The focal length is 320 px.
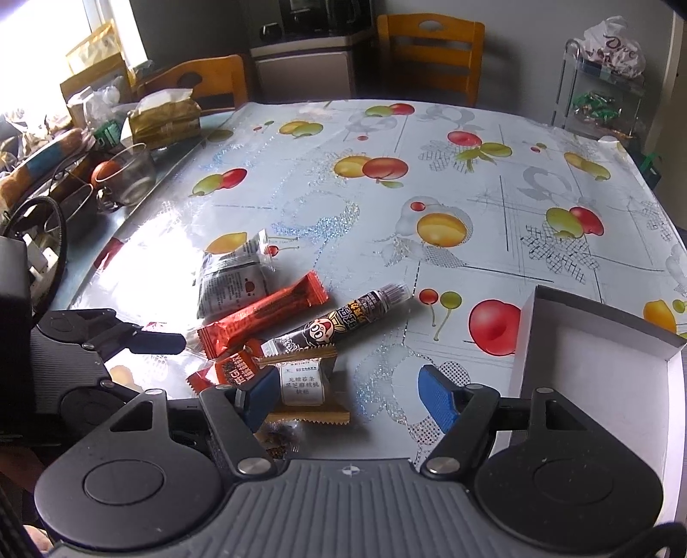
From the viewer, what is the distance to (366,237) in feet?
1.090

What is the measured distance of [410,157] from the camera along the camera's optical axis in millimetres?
418

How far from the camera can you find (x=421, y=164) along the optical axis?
1.332 feet

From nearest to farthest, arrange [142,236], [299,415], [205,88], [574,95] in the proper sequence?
[299,415] → [142,236] → [205,88] → [574,95]

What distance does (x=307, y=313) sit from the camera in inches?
11.11

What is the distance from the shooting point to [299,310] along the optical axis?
0.910 feet

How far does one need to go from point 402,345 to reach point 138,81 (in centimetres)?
113.0

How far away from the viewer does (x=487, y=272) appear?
28.8 centimetres

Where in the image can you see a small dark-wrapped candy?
[275, 440]

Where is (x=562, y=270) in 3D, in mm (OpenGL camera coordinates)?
(219, 25, -279)

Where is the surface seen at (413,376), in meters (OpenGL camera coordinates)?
(0.048, -0.063, -0.239)

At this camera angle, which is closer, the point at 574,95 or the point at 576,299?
the point at 576,299

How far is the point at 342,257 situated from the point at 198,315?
0.504 feet

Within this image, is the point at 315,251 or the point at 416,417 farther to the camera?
the point at 315,251

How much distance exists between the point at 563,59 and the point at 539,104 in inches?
10.61

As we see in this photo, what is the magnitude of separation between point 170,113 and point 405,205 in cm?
51.3

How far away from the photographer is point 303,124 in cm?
52.1

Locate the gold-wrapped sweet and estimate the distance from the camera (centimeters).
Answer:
(303, 386), 21.0 centimeters

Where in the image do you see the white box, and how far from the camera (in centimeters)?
(601, 369), 20.8 centimeters

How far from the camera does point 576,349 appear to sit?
22.3cm
